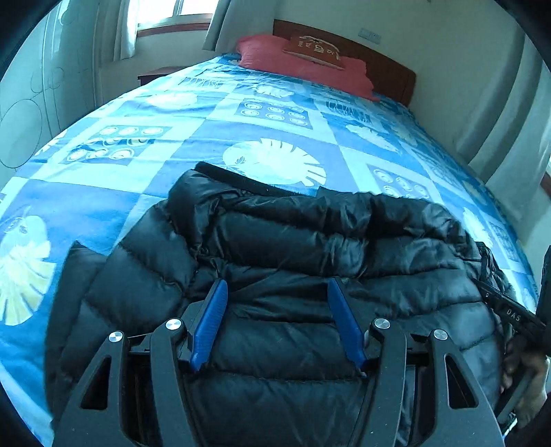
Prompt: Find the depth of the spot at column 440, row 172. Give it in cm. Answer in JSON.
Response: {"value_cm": 47.9}

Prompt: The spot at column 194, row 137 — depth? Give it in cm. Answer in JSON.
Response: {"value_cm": 27.1}

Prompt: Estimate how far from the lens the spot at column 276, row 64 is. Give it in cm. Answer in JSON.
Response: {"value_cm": 83.7}

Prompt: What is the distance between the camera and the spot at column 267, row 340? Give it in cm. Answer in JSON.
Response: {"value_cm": 10.6}

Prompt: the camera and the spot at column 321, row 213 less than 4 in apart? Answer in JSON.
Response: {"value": false}

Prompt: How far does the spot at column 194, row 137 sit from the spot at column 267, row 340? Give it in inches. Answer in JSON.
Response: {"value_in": 11.1}

